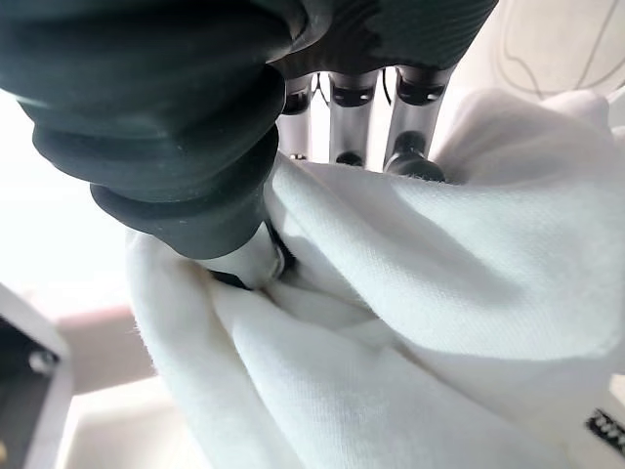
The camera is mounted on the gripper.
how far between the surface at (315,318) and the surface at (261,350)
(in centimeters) About 1.6 centimeters.
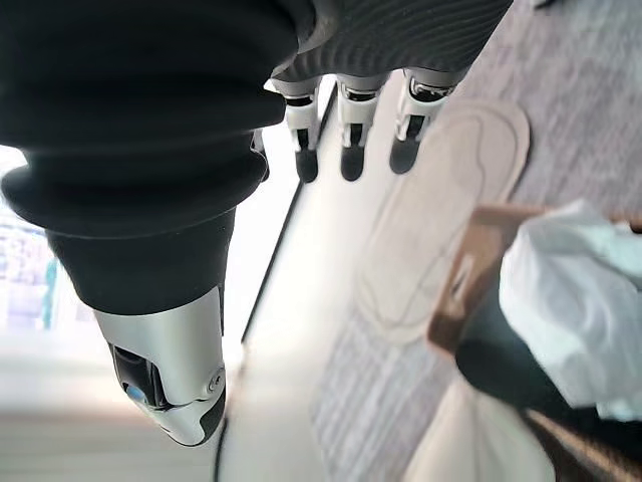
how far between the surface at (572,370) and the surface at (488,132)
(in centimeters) About 68.2 centimeters.
